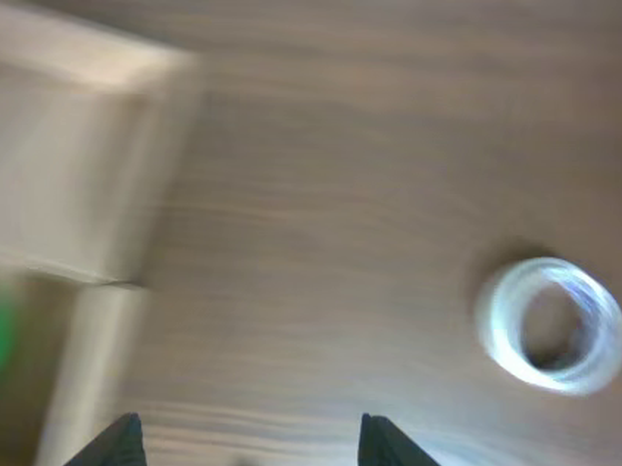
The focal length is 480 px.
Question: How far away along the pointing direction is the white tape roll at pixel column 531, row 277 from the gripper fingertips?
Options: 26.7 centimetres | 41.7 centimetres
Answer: 26.7 centimetres

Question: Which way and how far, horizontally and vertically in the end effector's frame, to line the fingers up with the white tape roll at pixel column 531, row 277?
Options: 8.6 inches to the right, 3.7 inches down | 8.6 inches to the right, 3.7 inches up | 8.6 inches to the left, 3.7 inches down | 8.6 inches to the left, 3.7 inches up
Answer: 8.6 inches to the right, 3.7 inches down

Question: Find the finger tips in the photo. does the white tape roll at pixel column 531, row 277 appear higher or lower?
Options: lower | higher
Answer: higher

